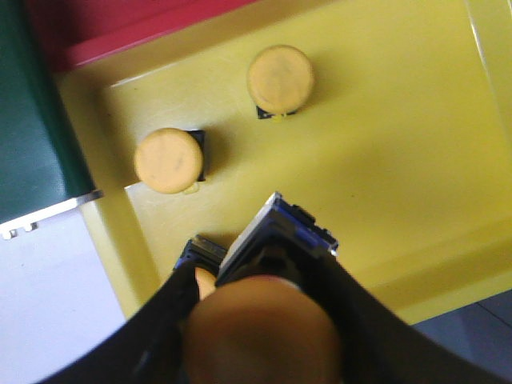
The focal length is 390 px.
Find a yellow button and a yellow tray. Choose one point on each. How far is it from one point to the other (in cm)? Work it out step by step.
Yellow button: at (170, 155), depth ≈ 22.2 cm
Yellow tray: at (395, 154), depth ≈ 29.4 cm
Difference in the image plane ≈ 15.3 cm
Depth difference = 29.4 - 22.2 = 7.2 cm
Straight-line distance = √(difference in the image plane² + depth difference²) = √(15.3² + 7.2²) = 16.9 cm
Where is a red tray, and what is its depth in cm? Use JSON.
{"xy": [78, 32], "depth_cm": 28.5}
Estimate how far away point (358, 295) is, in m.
0.089
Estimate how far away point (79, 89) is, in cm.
27.3
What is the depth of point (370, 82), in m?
0.289
